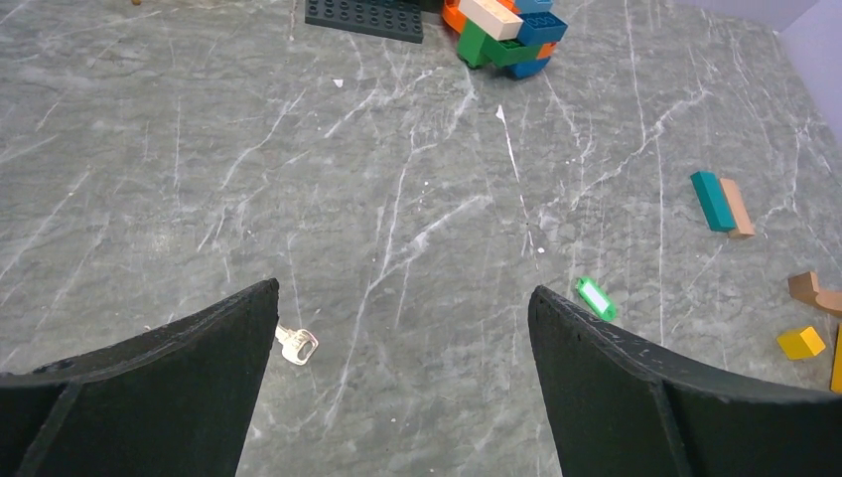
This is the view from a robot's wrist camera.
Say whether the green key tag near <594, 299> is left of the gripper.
no
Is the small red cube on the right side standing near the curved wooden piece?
The small cube near the curved wooden piece is yellow, not red.
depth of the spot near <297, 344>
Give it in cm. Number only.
31.7
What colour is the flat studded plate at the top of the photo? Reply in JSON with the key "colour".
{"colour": "dark grey"}
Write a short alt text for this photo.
Gripper above toy blocks on a grey marbled surface
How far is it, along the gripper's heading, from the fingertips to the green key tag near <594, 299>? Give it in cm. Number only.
13.4
